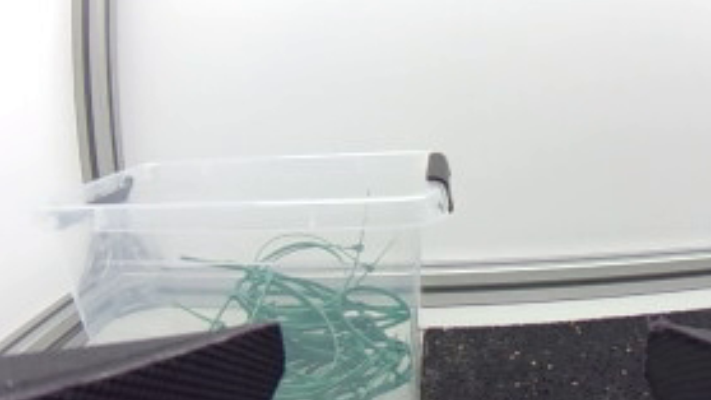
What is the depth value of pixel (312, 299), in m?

Roughly 0.344m.

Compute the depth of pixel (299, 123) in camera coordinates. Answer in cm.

Roughly 62.3cm.

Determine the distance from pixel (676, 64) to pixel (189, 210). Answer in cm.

Roughly 52.3cm.

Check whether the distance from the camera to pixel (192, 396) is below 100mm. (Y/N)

Y.

